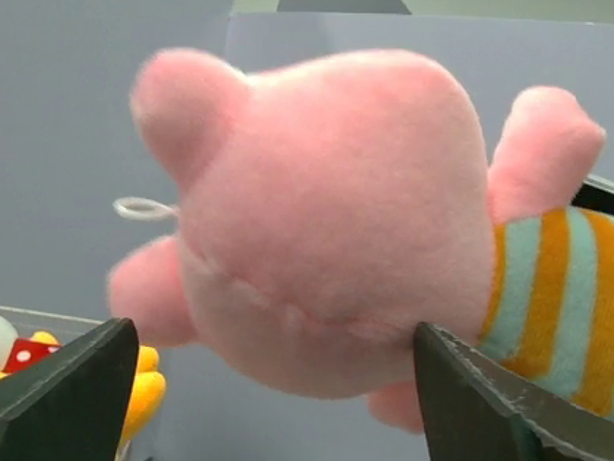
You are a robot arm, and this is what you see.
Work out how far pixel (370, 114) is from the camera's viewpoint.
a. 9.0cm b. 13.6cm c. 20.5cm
b
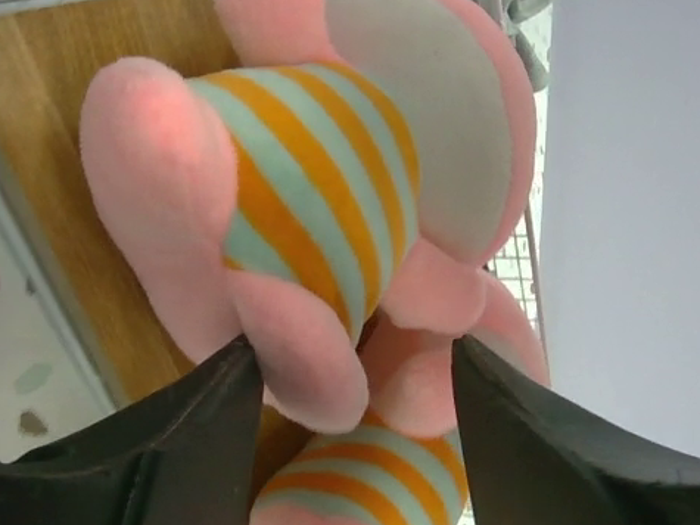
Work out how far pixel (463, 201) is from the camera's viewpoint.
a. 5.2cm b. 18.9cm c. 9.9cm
b
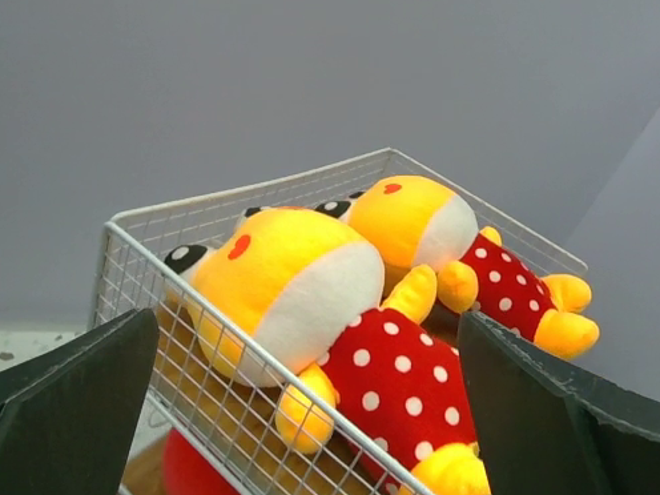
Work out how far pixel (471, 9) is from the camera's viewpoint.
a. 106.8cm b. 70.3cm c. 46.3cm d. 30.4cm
b
